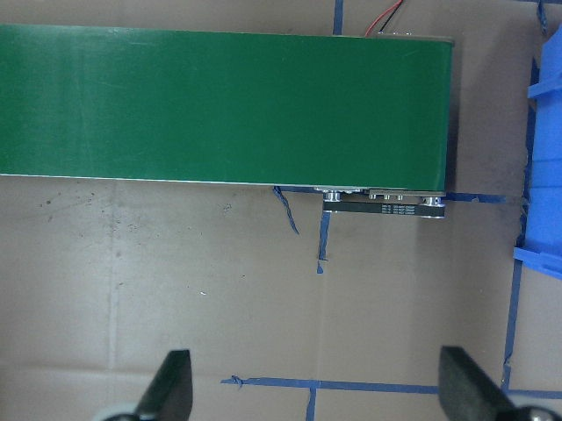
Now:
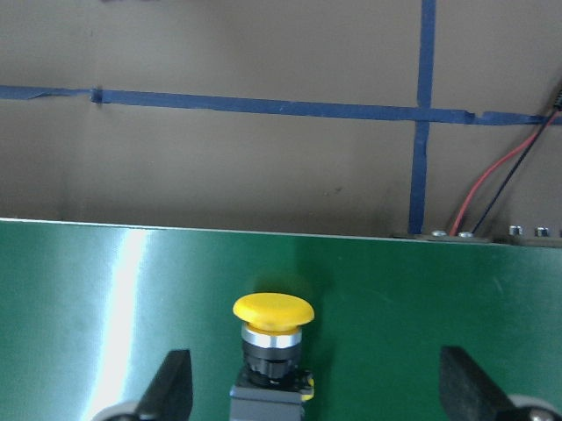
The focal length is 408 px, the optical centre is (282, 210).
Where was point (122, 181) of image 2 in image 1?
[154, 26]
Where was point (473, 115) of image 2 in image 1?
out of view
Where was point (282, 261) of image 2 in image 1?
[256, 51]
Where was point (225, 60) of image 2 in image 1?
out of view
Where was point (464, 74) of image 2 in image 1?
out of view
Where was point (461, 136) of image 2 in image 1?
out of view
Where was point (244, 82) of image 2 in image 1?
out of view
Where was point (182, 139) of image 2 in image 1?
out of view
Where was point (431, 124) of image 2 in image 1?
out of view
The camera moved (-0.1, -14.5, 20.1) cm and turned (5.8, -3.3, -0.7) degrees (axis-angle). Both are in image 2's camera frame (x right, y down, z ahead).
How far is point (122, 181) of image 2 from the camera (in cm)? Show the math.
In image 1: (154, 26)
Lens distortion: small
Corrected for the turn = (154, 26) rotated by (-5.8, 3.3, 0.7) degrees = (186, 75)
Parallax in y = 75 − 181 = -106 px
Pixels from centre = 75 − 210 = -135 px
Depth = (focal length × move down − pixels from centre × move ahead) / parallax = (408 × (-14.5) − (-135) × 20.1) / (-106) = (-5916 − (-2713.5)) / (-106) = -3202.5 / (-106) = 30.2 cm
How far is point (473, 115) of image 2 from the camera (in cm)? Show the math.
In image 1: out of view, so can't triangulate
Depth ≈ 28.8 cm
